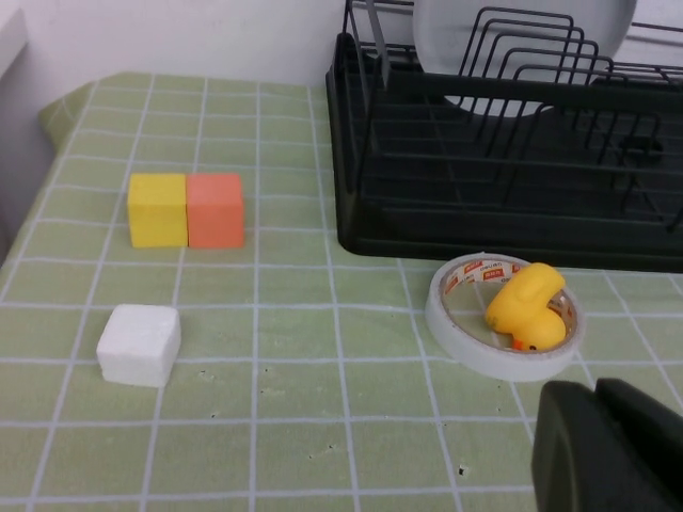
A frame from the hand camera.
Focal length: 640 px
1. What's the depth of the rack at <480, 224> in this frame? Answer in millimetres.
465
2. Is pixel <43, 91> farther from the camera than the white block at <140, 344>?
Yes.
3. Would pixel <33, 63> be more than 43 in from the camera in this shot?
No.
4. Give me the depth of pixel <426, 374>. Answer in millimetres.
384
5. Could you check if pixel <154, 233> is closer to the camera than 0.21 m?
No.
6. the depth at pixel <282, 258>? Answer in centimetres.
45.9
